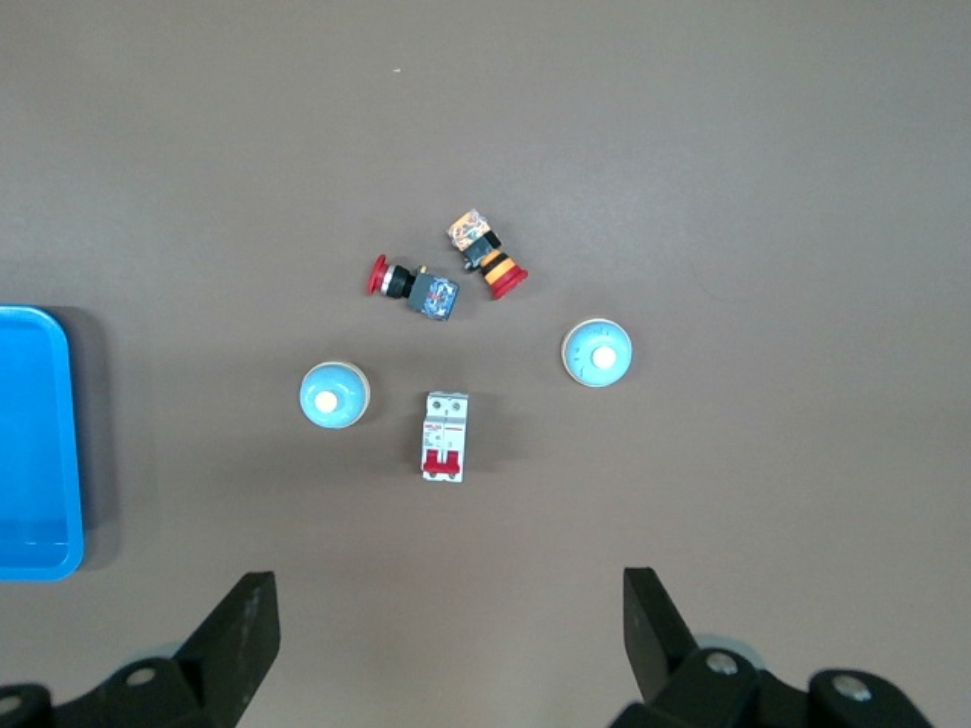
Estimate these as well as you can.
**length the white circuit breaker near (446, 410) please**
0.076 metres.

**I want to know how far the white circuit breaker near (446, 410) is from the camera.**
0.521 metres.

**For a two-finger grasp, how wide is the white circuit breaker near (446, 410)?**
0.035 metres.

